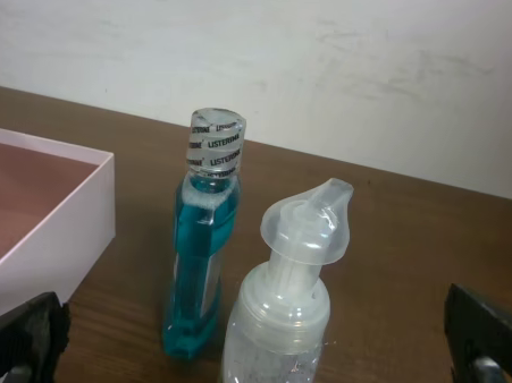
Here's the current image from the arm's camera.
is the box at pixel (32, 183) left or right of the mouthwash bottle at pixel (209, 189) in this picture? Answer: Left.
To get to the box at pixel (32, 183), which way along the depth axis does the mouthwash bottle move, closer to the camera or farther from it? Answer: Farther.
